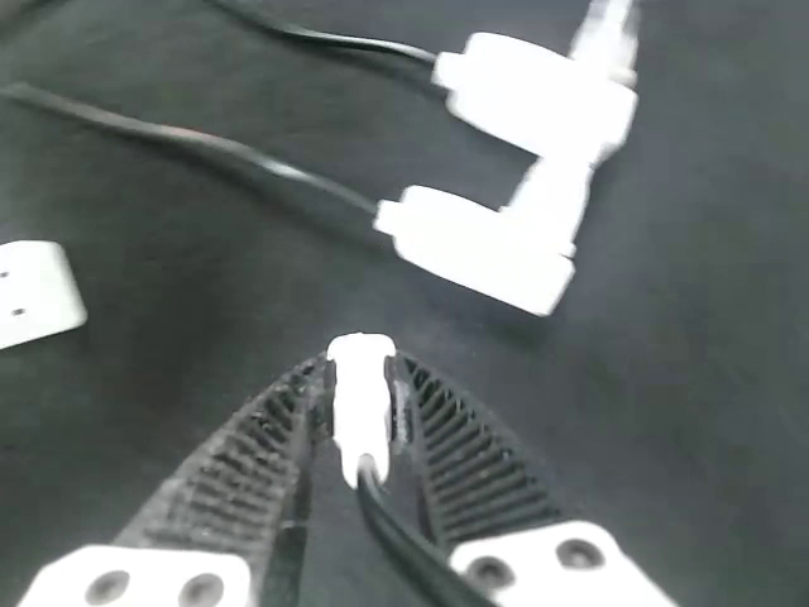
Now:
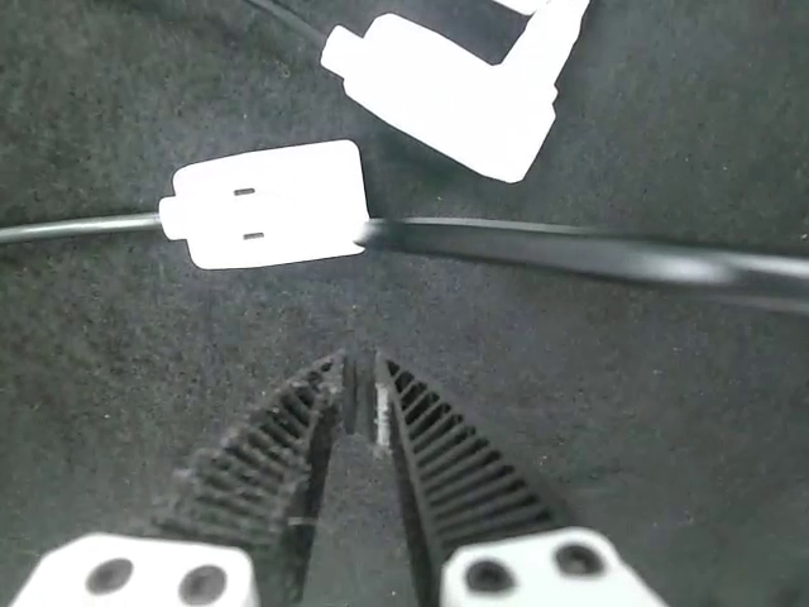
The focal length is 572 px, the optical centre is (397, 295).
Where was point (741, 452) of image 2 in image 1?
[792, 547]
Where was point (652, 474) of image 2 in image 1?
[719, 574]
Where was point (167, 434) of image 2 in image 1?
hidden
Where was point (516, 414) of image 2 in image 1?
[593, 511]
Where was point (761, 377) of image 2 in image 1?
[797, 472]
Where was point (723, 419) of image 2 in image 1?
[773, 514]
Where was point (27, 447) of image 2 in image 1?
hidden
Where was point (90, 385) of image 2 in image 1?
hidden
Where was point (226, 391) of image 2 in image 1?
[328, 488]
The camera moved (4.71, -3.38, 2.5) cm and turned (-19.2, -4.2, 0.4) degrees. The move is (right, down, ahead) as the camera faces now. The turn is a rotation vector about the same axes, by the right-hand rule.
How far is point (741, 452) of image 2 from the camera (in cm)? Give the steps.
In image 1: (792, 547)
Lens distortion: small
Corrected for the turn = (792, 547) rotated by (19.2, 4.2, -0.4) degrees = (821, 345)
Disparity in y = 345 - 452 = -107 px
Pixels from centre = 345 - 295 = 50 px
Depth = (focal length * move down - pixels from centre * move ahead) / disparity = (572 * (-3.38) - 50 * 2.5) / (-107) = (-1933.36 - 125) / (-107) = -2058.36 / (-107) = 19.2 cm
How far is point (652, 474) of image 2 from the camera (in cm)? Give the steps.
In image 1: (719, 574)
Lens distortion: small
Corrected for the turn = (719, 574) rotated by (19.2, 4.2, -0.4) degrees = (743, 368)
Disparity in y = 368 - 474 = -106 px
Pixels from centre = 368 - 295 = 73 px
Depth = (focal length * move down - pixels from centre * move ahead) / disparity = (572 * (-3.38) - 73 * 2.5) / (-106) = (-1933.36 - 182.5) / (-106) = -2115.86 / (-106) = 20.0 cm
